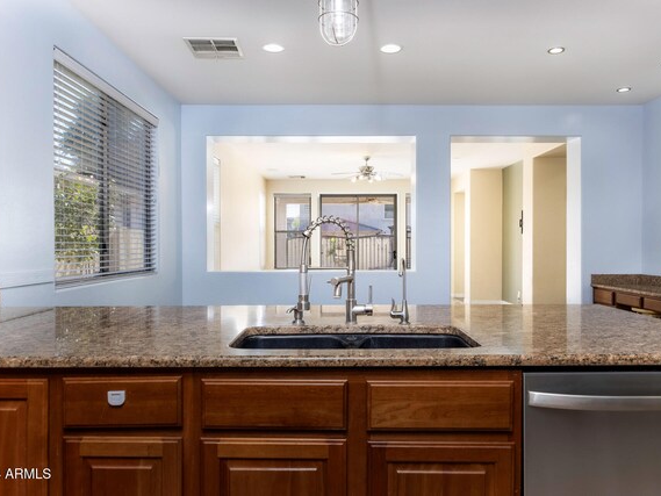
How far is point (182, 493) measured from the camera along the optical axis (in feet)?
4.08

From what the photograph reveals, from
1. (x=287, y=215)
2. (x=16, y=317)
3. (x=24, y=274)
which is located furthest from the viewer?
(x=287, y=215)

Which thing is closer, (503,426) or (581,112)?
(503,426)

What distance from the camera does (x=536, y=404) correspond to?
1.21 metres

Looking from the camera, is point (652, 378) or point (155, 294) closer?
point (652, 378)

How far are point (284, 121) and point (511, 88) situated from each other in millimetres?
2045

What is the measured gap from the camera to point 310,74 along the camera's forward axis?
3736 mm

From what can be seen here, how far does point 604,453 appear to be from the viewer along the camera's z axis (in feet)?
4.00

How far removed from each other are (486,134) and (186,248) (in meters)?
3.06

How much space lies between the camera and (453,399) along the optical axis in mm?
1235

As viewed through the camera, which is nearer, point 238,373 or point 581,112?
point 238,373

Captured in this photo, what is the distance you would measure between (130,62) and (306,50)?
1280 millimetres

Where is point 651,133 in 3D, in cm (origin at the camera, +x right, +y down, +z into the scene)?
(295, -106, 439)

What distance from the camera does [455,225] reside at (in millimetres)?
10516

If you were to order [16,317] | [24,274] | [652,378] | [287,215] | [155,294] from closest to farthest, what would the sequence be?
[652,378]
[16,317]
[24,274]
[155,294]
[287,215]

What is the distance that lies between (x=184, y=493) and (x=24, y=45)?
219 centimetres

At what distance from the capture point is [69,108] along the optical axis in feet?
9.00

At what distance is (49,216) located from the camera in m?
2.50

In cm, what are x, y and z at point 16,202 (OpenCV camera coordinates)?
(-144, -21, 226)

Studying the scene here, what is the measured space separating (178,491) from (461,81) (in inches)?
140

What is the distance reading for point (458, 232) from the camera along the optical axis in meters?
10.5

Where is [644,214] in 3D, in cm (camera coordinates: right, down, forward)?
(295, -32, 449)

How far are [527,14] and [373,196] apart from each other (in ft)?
24.8
